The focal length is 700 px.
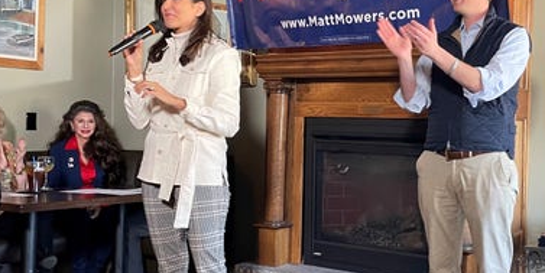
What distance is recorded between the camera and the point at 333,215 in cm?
353

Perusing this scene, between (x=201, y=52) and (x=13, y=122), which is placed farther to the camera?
(x=13, y=122)

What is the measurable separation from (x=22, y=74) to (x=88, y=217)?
3.85 ft

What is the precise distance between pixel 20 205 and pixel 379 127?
1.57 meters

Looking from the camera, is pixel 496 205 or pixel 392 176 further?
pixel 392 176

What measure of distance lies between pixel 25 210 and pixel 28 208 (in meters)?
0.01

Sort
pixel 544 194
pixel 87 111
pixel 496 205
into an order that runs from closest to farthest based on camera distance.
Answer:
pixel 496 205, pixel 544 194, pixel 87 111

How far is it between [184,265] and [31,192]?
1.39 meters

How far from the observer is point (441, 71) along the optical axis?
2.32 meters

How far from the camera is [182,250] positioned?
7.44 ft

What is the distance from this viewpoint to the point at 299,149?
356 cm

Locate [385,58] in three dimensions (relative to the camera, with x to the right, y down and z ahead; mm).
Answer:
(497, -344, 3060)

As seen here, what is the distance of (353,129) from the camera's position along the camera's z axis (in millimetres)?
3363

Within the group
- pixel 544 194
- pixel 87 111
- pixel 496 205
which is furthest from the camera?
pixel 87 111

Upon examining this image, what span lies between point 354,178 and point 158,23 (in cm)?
148

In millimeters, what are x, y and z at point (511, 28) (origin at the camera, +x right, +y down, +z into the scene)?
(769, -350, 2201)

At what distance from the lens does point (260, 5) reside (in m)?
3.58

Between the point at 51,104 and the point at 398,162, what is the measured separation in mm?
2489

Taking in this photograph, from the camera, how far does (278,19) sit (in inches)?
139

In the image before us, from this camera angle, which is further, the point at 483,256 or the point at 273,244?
the point at 273,244

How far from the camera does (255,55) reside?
153 inches

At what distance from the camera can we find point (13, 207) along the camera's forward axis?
2.90 meters

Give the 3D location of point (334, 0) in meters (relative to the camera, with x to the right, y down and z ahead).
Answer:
(0.29, -0.64, 3.28)
